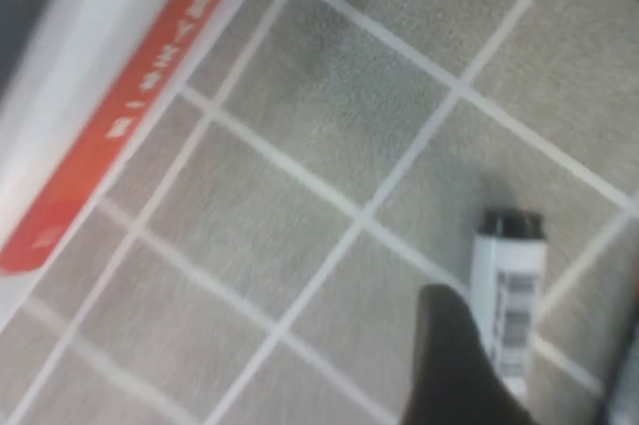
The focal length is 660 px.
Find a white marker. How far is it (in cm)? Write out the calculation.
Location: (506, 299)
Endpoints: (469, 296), (533, 305)
Size in pixels = sqrt((533 - 469)**2 + (305 - 296)**2) = 65 px
Real size ~ 1.5 cm
Depth = focal length * real size / size in pixels = 660 * 1.5 / 65 = 15.2 cm
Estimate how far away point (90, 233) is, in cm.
18.9
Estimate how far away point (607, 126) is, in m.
0.154
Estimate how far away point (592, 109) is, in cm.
15.4
